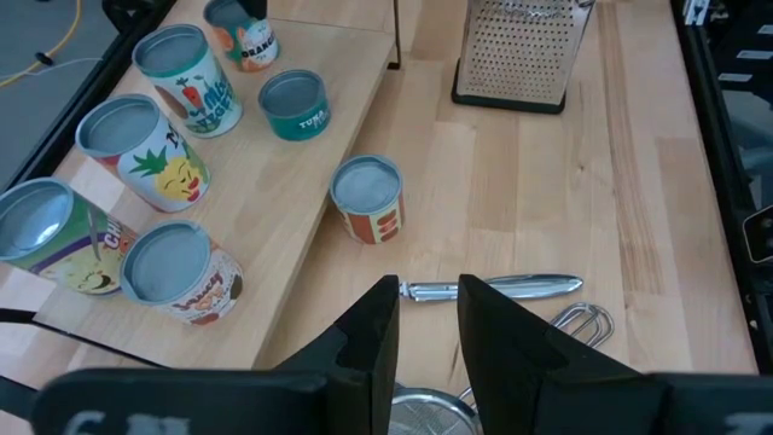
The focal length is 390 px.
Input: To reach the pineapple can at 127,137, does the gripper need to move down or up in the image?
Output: up
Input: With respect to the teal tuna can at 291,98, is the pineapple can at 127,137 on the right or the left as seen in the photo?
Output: left
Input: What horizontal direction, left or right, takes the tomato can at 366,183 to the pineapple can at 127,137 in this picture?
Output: left
